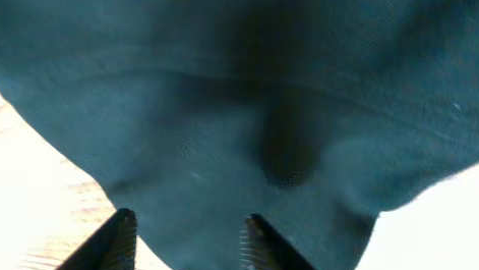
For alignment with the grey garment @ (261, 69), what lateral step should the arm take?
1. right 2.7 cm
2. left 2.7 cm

1. right 2.7 cm

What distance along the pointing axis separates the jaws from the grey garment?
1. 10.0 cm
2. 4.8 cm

2. 4.8 cm

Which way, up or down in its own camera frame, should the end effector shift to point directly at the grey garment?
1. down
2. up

2. up

